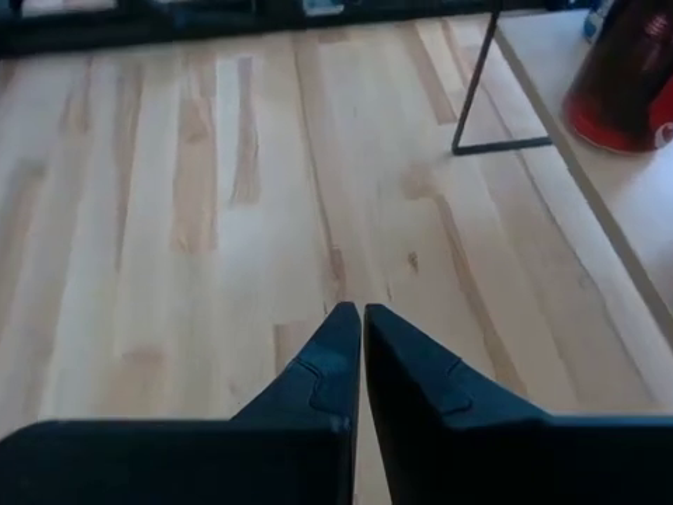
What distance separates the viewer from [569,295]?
38.8cm

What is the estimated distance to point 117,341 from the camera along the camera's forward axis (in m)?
0.365

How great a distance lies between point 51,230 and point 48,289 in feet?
0.216

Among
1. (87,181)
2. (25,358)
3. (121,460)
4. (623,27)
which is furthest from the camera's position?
(87,181)

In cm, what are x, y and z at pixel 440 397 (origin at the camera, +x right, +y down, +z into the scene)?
(1.4, 2.0, 6.4)

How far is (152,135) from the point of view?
0.494m

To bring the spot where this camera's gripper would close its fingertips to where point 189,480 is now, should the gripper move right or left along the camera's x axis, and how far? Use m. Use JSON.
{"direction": "left", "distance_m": 0.019}

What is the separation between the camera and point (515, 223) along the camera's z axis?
1.405 feet

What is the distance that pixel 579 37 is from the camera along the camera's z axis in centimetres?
33.7

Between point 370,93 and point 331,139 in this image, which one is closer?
point 331,139

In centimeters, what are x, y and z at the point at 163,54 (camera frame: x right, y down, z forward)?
(-22.3, -25.6, 57.6)

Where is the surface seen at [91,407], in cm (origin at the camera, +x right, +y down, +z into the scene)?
(-18.3, 11.6, 33.6)

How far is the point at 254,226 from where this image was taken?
427 mm

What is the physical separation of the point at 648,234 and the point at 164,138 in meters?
0.446

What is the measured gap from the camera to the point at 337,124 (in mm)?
502

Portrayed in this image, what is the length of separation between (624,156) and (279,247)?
0.885ft

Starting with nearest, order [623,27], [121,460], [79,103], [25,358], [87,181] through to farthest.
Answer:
1. [121,460]
2. [623,27]
3. [25,358]
4. [87,181]
5. [79,103]

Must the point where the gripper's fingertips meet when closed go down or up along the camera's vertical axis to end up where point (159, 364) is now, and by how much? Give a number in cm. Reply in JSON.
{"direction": "down", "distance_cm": 7.0}

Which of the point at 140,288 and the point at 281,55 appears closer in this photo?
the point at 140,288

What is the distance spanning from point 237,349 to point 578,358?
267 mm

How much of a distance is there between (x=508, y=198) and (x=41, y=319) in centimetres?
43.4

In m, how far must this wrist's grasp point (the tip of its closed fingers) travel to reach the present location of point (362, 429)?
0.246

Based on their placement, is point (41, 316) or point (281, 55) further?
point (281, 55)

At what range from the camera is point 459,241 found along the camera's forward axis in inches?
16.40

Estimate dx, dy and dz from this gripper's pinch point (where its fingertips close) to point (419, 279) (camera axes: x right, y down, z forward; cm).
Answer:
(6.4, 0.6, 28.6)

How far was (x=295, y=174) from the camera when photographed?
0.462 m

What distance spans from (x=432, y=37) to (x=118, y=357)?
20.63 inches
